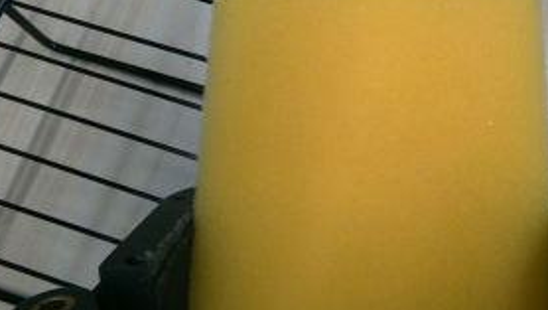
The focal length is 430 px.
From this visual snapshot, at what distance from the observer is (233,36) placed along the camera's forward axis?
0.088 metres

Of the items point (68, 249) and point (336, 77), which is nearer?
point (336, 77)

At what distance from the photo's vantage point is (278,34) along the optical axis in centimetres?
8.6

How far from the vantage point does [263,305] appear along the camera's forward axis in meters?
0.076

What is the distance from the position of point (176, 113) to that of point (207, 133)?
111 mm

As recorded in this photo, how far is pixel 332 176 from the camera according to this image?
0.079 meters

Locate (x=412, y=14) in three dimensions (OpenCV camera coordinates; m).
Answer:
(0.027, -0.028, 0.083)

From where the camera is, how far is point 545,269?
7.2 centimetres

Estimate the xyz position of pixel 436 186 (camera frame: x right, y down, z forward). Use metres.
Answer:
(0.030, 0.006, 0.076)

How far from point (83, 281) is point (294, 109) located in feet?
0.443

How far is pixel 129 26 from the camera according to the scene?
207 mm

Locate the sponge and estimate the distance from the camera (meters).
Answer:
(375, 74), 0.082 meters

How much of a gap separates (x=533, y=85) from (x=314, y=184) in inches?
1.87

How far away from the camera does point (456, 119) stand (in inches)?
3.09

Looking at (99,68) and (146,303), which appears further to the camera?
(99,68)

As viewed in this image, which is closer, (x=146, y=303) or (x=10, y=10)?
(x=146, y=303)

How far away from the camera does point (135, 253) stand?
71 millimetres

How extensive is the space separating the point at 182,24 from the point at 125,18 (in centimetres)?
2.6
